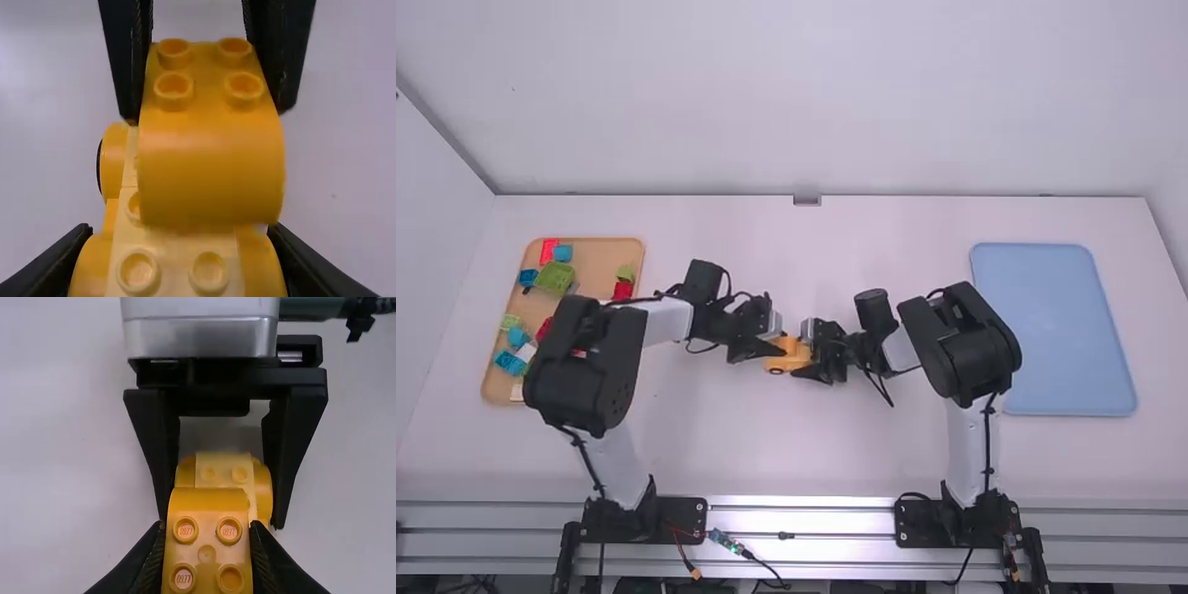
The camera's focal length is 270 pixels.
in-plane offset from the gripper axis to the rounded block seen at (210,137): 1cm right; 5cm up.
